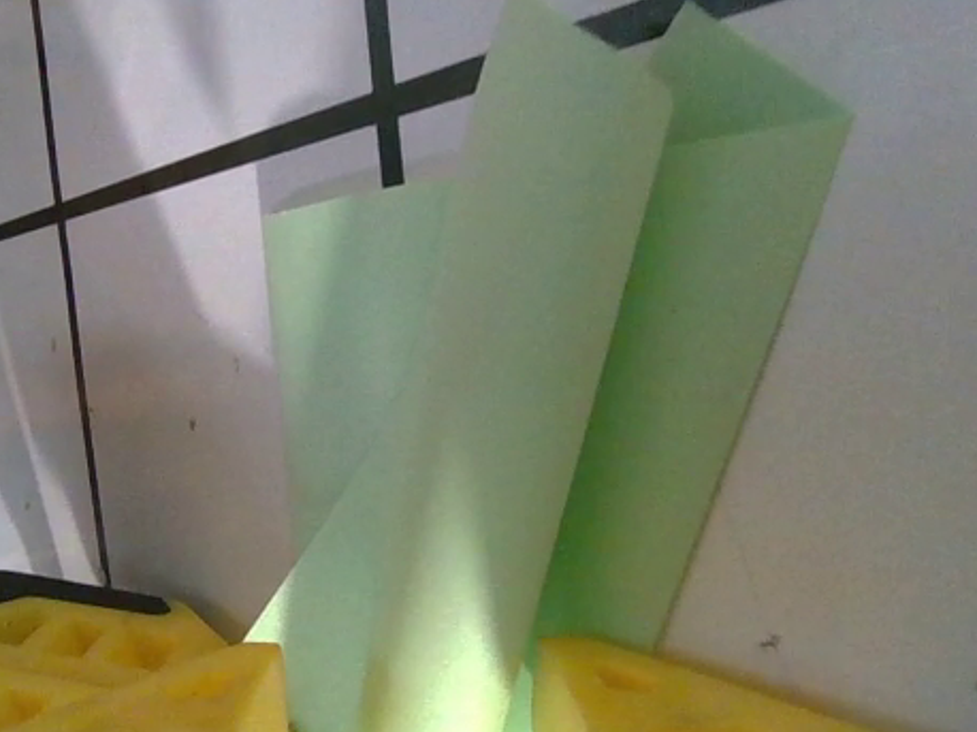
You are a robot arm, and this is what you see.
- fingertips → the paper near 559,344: 42 mm
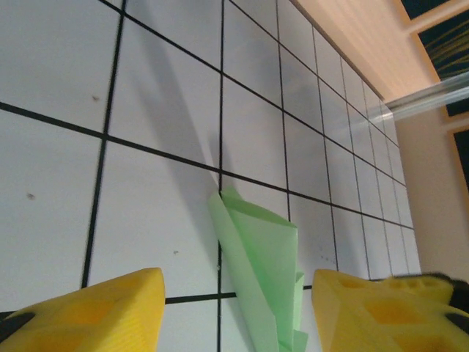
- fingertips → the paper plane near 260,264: 115 mm
